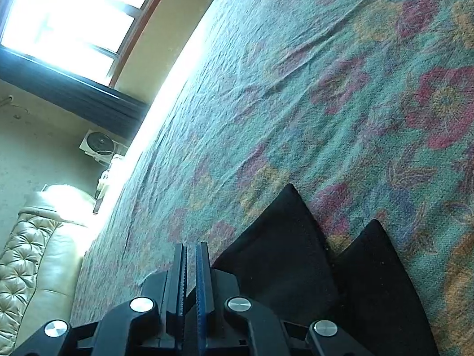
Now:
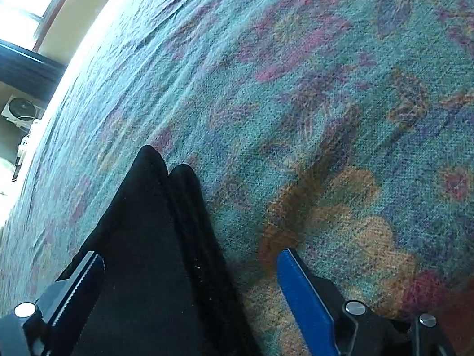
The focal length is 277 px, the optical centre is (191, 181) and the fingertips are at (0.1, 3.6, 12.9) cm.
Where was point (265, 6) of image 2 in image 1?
[419, 73]
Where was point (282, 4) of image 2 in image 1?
[433, 73]
